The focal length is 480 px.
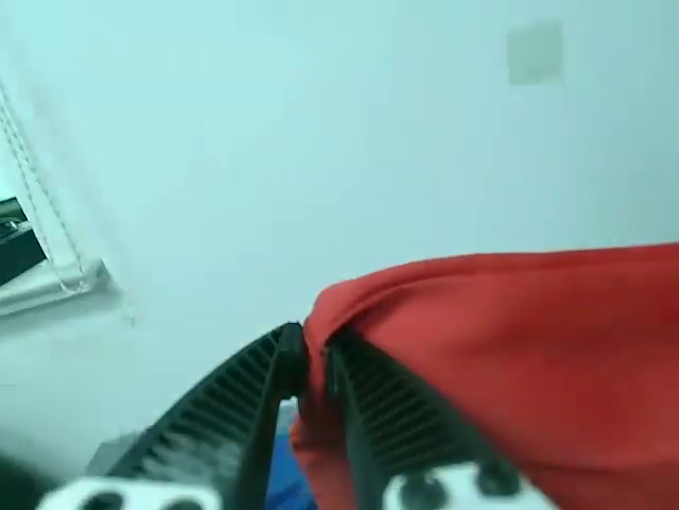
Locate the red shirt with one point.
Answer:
[509, 340]

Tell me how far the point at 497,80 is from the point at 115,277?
509mm

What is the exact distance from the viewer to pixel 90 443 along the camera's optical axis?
0.693 meters

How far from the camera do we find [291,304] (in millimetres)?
617

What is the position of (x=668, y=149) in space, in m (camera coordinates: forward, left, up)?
(0.552, -0.380, 0.123)

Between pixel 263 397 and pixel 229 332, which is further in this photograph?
pixel 229 332

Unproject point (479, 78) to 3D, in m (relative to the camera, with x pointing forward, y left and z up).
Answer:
(0.528, -0.155, 0.195)

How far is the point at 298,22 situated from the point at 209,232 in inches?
10.07

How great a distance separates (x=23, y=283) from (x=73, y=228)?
90 millimetres

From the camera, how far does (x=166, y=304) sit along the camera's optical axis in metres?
0.615

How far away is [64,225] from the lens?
573 millimetres

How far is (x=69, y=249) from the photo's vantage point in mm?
578

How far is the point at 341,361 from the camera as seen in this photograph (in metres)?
0.116

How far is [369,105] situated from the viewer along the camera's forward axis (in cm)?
53.6

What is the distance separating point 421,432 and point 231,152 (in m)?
0.502

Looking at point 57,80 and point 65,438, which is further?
point 65,438

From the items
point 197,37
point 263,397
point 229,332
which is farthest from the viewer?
point 229,332

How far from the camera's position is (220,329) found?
629mm
